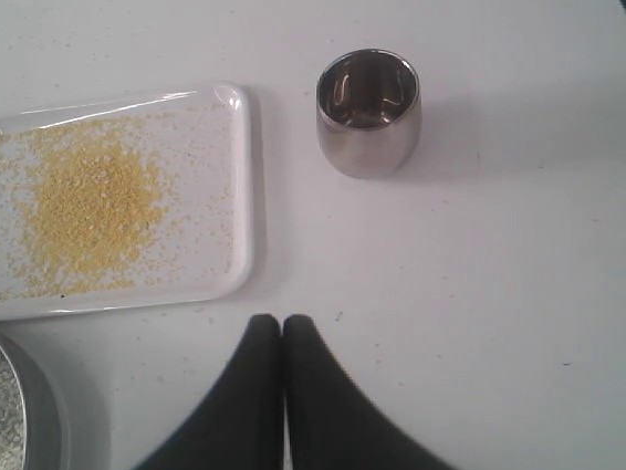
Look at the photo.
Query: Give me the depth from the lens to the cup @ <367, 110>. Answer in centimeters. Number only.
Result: 42.7
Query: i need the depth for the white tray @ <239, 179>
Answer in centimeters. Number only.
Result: 44.8
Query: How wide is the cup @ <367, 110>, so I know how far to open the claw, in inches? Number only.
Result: 2.8
